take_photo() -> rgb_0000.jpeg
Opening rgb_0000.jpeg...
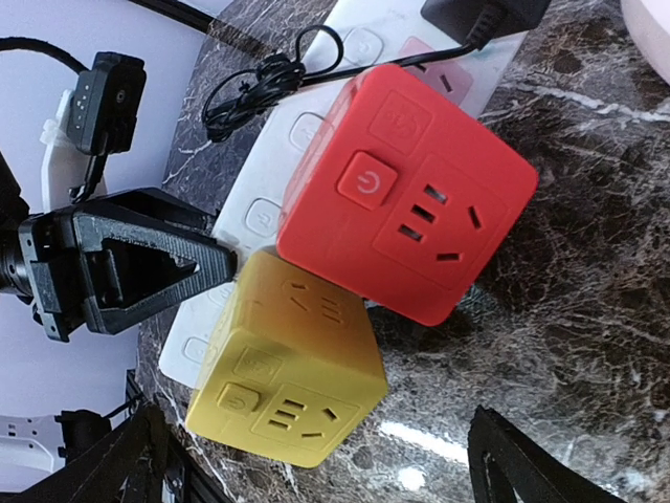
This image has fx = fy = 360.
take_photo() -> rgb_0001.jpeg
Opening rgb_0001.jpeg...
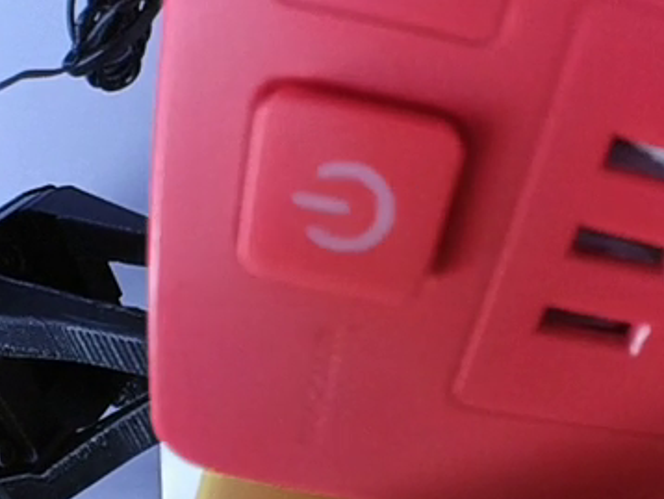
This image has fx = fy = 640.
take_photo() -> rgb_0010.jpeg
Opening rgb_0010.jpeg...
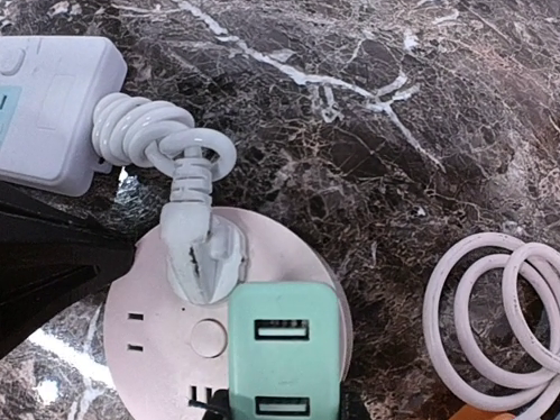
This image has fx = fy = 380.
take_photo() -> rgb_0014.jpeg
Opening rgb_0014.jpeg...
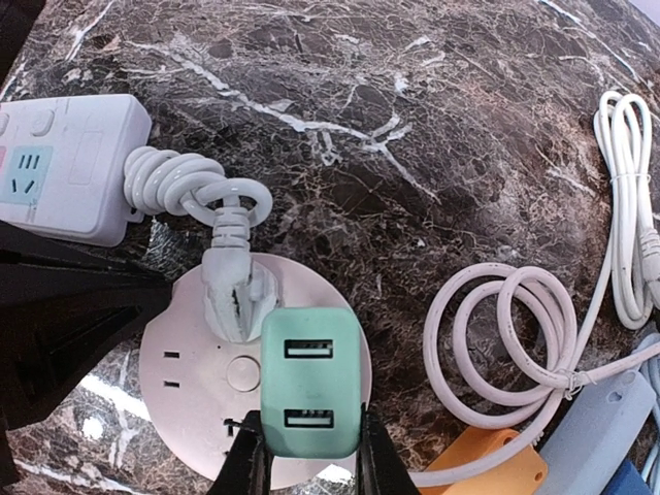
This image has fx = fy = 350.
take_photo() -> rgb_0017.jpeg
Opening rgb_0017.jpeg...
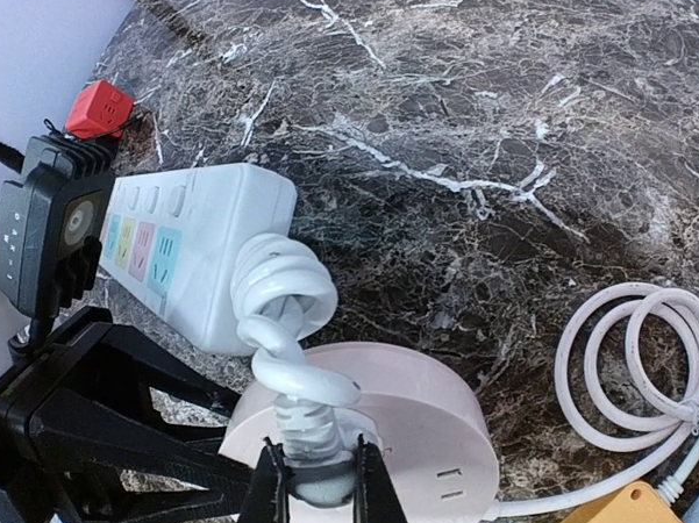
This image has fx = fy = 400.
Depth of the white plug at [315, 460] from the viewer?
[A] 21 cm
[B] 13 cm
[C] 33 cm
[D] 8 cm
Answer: D
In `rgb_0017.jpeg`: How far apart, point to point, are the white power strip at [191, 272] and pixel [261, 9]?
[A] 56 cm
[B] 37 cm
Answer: B
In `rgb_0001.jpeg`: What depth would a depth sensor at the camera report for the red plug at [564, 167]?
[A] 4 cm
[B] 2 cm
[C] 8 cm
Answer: A
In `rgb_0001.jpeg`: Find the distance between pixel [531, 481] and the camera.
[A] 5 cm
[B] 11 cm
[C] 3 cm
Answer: A
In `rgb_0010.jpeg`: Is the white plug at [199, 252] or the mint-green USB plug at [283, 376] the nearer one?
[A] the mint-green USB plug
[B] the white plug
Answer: A
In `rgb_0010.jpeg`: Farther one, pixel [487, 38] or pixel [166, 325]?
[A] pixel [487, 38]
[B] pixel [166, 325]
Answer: A
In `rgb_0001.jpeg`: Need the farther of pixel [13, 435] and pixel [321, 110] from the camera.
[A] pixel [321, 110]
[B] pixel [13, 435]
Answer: B
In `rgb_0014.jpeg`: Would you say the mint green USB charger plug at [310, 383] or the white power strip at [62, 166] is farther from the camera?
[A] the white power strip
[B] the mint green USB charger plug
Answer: A
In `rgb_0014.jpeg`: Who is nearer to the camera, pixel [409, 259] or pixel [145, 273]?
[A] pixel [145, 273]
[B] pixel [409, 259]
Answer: A
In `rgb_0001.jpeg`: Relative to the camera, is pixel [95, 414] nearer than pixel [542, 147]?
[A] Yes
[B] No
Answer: B
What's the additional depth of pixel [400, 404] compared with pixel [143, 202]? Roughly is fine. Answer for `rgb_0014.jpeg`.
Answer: 2 cm
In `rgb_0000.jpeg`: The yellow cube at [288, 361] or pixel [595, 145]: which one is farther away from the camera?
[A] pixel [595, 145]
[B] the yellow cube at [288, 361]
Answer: A
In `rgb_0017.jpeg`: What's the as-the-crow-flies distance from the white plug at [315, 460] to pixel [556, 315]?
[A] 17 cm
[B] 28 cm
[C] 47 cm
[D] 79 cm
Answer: A
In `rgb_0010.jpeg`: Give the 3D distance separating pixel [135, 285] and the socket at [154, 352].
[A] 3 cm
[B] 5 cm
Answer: A
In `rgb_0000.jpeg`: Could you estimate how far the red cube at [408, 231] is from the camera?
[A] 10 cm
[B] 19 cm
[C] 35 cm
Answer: A
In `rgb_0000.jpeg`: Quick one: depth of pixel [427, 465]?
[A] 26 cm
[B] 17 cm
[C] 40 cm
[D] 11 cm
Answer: B
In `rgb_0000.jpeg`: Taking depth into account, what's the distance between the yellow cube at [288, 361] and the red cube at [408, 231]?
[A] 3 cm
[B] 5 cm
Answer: B
